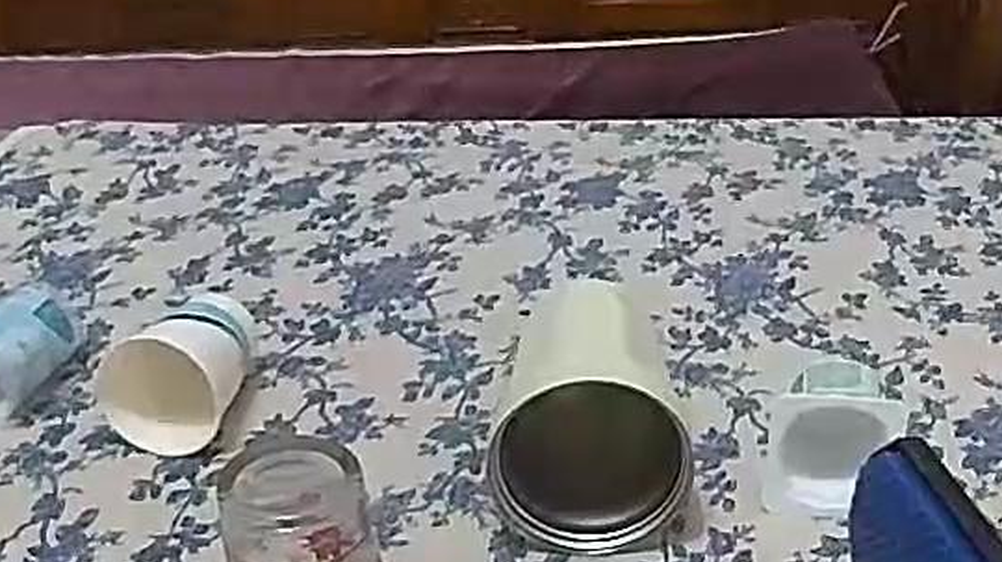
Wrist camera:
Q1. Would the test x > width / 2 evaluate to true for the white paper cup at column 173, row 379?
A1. no

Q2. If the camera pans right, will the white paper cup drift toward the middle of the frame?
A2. no

